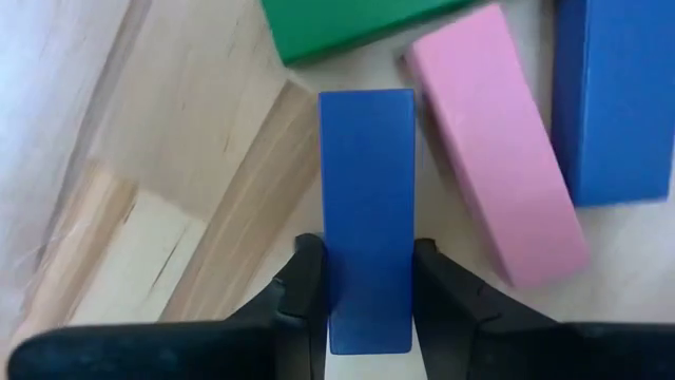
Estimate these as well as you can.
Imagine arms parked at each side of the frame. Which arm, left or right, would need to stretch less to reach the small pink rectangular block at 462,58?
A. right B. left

A. right

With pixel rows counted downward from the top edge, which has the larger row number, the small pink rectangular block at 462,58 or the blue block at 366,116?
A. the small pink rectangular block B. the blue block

B. the blue block

